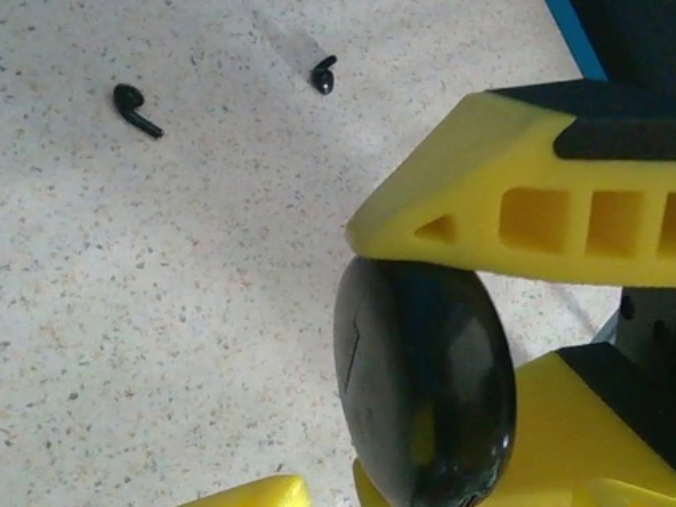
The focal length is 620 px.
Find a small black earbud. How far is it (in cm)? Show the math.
Pixel: (128, 96)
Endpoints: (120, 84), (146, 133)
Size in pixels = sqrt((146 - 120)^2 + (133 - 84)^2) = 55 px
Physical size: about 2.7 cm
Distance from the camera = focal length * physical size / size in pixels = 620 * 2.7 / 55 = 30.4 cm
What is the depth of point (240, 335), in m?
0.34
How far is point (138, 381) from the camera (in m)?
0.31
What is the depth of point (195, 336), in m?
0.33
